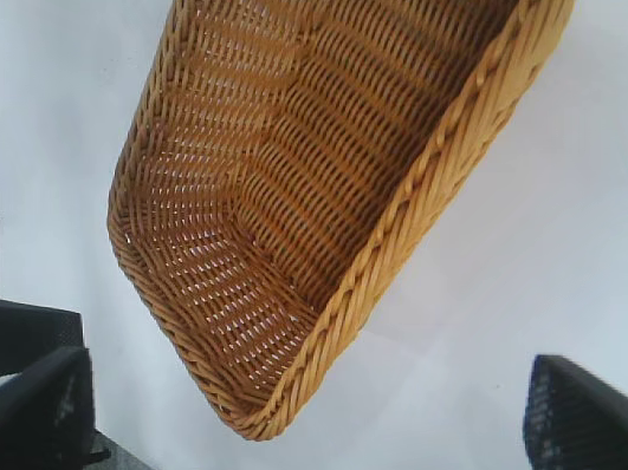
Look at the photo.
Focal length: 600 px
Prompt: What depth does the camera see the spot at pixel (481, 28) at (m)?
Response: I'd estimate 0.283 m.

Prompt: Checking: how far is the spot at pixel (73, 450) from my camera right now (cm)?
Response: 11.2 cm.

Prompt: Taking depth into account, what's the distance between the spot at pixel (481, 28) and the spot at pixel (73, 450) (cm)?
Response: ~25.0 cm

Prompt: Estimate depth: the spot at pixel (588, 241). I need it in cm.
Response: Depth: 26.0 cm.

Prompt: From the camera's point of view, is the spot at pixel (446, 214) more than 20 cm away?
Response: Yes

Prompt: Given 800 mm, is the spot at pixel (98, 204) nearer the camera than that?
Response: Yes

